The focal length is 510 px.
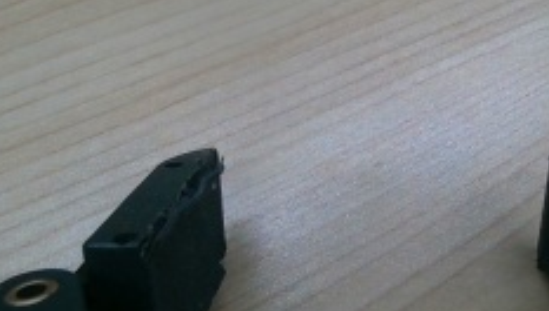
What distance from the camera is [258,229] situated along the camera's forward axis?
11.0cm

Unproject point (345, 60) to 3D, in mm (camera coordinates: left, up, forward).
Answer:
(-18, 24, 130)

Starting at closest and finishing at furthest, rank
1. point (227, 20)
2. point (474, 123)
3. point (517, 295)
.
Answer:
point (517, 295) → point (474, 123) → point (227, 20)

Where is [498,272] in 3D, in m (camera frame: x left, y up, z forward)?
(-0.046, -0.024, 0.099)

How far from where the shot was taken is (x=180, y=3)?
14.5cm

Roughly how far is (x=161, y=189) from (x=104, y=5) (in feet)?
0.28

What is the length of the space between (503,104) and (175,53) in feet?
0.28

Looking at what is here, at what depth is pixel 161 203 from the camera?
3.01 inches

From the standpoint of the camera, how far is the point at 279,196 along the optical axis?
0.370 ft

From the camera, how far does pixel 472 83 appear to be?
123 millimetres

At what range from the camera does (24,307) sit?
0.06 meters

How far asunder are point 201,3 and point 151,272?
3.75 inches

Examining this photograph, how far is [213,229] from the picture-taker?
0.09 meters

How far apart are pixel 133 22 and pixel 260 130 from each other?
5.0 centimetres

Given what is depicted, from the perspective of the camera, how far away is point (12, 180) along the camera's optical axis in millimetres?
122

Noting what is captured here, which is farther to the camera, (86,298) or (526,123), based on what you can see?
(526,123)

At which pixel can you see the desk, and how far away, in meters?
(187,15), 0.142 meters

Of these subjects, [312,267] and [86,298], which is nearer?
[86,298]
